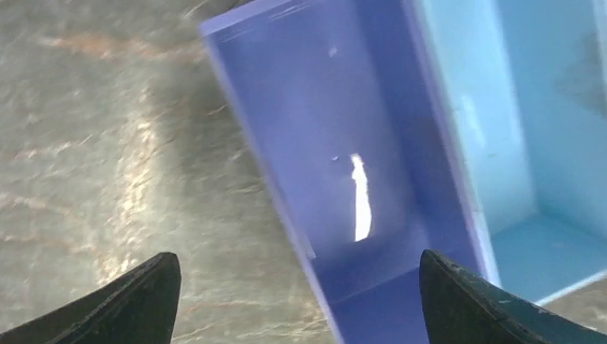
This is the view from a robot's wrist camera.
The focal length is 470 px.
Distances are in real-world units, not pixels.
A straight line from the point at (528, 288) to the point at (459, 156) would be 3.1 in long.
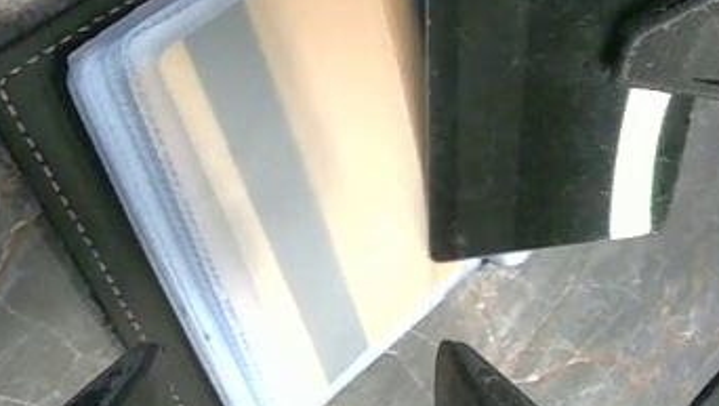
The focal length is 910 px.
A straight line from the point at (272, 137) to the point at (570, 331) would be 5.6 in long.
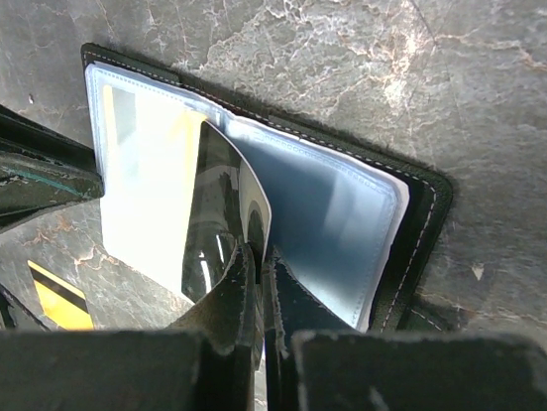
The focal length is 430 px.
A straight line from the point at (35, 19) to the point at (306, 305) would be 8.0 in long.
